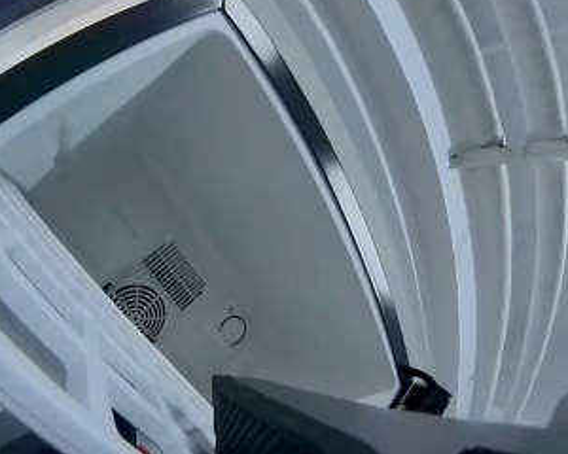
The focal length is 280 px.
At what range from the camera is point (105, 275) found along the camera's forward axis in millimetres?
276

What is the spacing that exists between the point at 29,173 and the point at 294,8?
0.84 m

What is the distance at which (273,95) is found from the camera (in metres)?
0.17

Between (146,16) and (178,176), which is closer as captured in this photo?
(146,16)

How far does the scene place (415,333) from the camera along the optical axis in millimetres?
1247

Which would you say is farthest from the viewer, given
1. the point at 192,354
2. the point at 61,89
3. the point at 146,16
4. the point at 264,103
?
the point at 192,354

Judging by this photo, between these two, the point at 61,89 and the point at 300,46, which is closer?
the point at 61,89

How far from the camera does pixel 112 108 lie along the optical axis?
0.14 m

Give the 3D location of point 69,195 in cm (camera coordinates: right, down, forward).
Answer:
(-22.9, -3.7, 24.9)

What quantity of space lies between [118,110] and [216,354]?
1.129ft

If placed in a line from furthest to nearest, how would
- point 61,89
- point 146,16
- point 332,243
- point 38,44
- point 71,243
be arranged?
point 38,44 > point 71,243 > point 332,243 > point 146,16 > point 61,89

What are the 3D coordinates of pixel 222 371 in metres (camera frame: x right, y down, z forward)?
(-0.078, 0.212, 0.387)

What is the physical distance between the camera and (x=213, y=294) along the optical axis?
0.37m

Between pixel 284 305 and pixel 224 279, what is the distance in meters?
0.09

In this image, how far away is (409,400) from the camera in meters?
0.30

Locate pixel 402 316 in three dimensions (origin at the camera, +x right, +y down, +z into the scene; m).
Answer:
(0.508, 0.363, 1.229)

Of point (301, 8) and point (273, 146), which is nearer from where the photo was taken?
point (273, 146)

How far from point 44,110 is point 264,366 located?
393 millimetres

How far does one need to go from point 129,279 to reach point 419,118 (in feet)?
3.18

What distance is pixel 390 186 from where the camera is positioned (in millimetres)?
1027

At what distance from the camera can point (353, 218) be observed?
0.22 m

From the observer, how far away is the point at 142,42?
11.6 cm

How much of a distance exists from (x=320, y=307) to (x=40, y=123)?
0.27 metres
